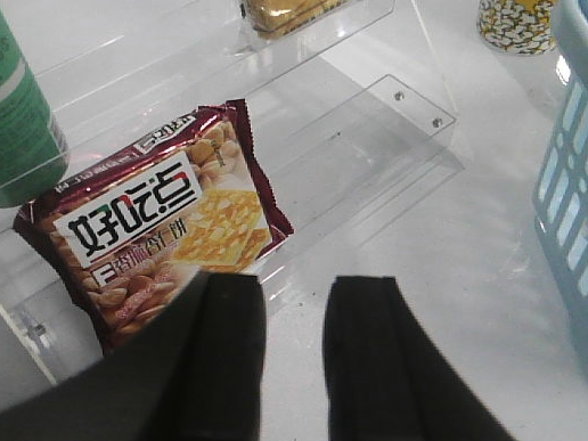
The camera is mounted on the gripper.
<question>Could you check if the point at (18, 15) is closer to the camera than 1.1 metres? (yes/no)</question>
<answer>yes</answer>
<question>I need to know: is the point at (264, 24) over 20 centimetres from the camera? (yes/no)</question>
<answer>yes</answer>
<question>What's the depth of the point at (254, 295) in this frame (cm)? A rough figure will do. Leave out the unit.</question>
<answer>11</answer>
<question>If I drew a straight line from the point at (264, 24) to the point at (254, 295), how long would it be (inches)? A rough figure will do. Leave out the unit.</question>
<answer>12</answer>
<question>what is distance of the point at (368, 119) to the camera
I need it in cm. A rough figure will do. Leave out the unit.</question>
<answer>50</answer>
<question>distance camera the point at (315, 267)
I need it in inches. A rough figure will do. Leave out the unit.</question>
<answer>16</answer>
